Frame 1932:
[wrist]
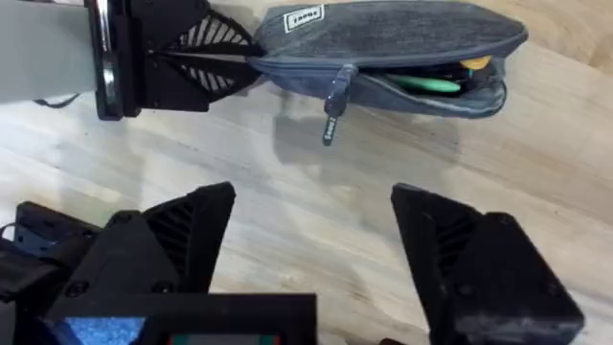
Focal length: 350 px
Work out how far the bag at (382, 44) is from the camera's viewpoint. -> 10.9 in
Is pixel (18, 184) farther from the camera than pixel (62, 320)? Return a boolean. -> true
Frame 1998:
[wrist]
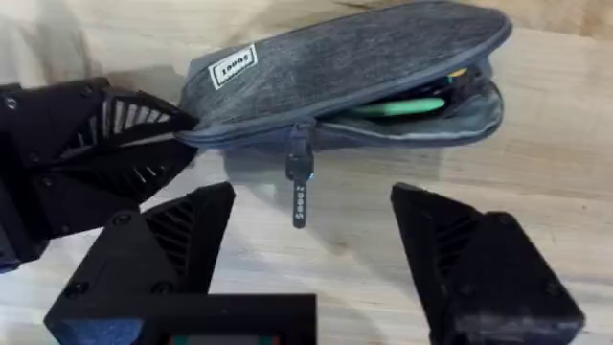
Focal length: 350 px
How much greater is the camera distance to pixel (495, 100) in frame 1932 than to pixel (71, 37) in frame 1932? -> 2.6 in
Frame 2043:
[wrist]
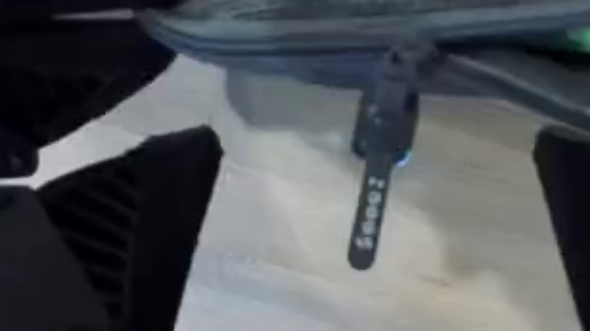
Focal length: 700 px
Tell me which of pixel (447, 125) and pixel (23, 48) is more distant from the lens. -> pixel (447, 125)
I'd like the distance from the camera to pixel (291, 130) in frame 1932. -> 15.2 in
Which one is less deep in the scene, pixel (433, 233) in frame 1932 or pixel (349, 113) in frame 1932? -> pixel (433, 233) in frame 1932
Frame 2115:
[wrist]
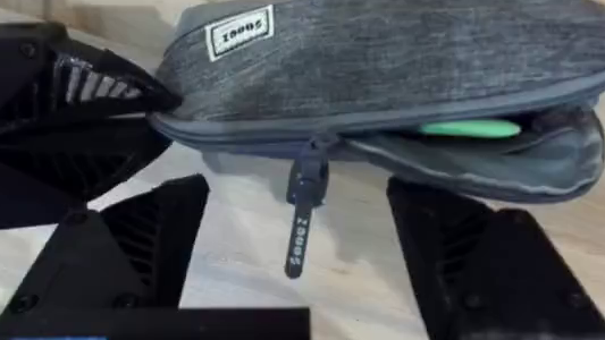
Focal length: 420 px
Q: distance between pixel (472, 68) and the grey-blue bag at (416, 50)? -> 1.0 in
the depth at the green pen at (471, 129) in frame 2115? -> 8.4 in
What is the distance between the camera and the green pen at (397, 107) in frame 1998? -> 9.9 in
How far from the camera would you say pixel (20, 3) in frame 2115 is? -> 9.8 in
